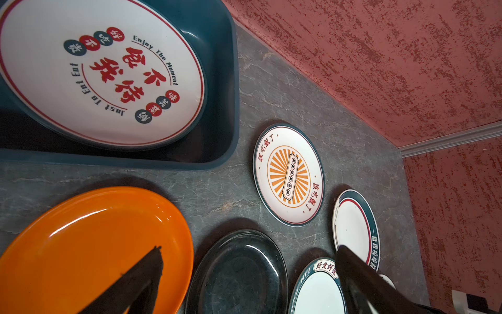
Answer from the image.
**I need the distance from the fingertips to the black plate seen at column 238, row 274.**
about 180 mm

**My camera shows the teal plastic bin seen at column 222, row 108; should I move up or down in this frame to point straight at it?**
up

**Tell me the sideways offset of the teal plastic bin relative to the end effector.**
left by 35 mm

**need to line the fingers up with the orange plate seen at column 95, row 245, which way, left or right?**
left

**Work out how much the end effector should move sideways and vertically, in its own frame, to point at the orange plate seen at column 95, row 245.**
left by 147 mm, down by 60 mm

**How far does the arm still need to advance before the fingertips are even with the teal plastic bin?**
about 191 mm

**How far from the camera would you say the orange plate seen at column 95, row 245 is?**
about 170 mm

